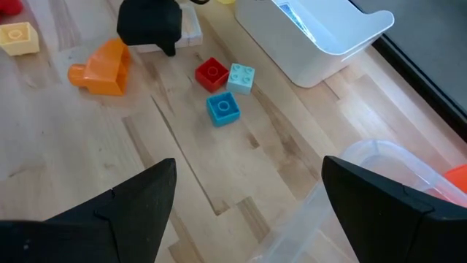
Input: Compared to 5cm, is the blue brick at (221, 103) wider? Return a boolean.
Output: false
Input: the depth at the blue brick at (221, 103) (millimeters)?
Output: 286
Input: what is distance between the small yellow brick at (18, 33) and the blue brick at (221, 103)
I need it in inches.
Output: 10.4
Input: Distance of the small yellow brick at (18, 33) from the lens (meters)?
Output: 0.290
